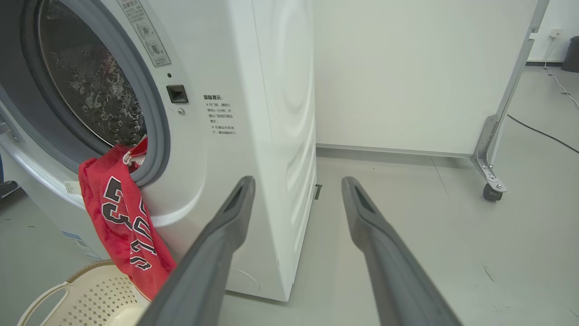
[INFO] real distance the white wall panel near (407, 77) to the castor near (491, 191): 43.4 centimetres
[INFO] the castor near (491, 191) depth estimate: 65.3 centimetres
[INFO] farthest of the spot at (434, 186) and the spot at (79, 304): The spot at (434, 186)
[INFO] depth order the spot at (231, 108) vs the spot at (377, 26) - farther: The spot at (377, 26)
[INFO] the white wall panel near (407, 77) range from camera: 68.7 centimetres
